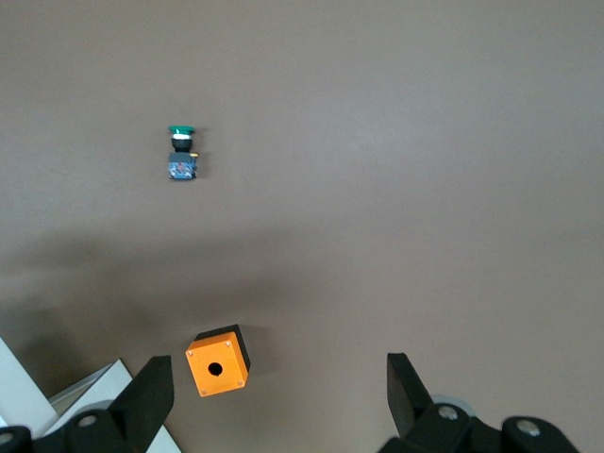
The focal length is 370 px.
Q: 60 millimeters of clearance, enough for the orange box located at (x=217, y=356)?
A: no
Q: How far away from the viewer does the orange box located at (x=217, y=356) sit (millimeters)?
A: 546 millimeters
